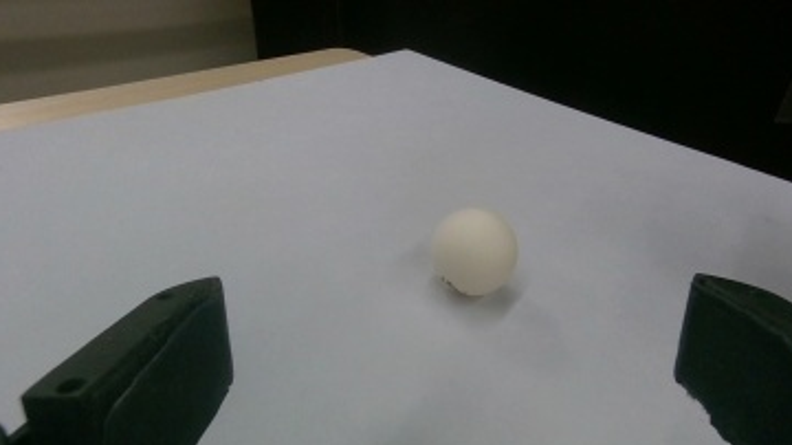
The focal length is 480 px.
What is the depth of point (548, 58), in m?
0.801
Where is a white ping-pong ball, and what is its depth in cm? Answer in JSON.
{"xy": [474, 247], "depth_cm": 20.3}
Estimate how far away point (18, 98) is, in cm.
119.4
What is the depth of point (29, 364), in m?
0.170
